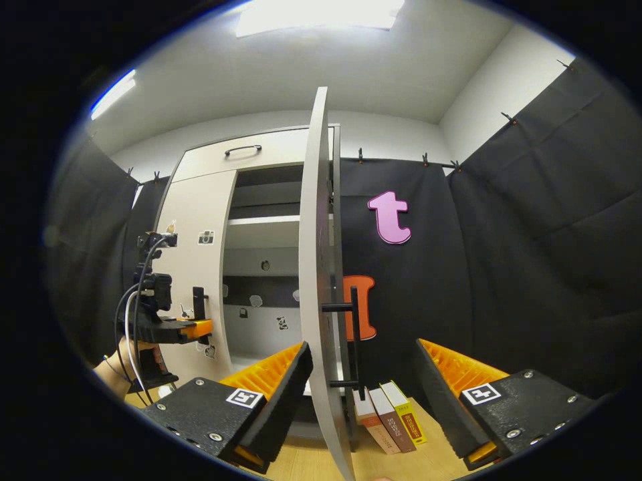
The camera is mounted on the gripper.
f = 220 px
Prompt: depth of the spot at pixel (x=243, y=379)
I need it in centimeters. Just the number.
Response: 8.5

Prompt: depth of the spot at pixel (x=452, y=202)
I need it in centimeters. Just the number.
Response: 84.9

Prompt: depth of the spot at pixel (x=307, y=98)
I need it in centimeters. Just the number.
Response: 148.5

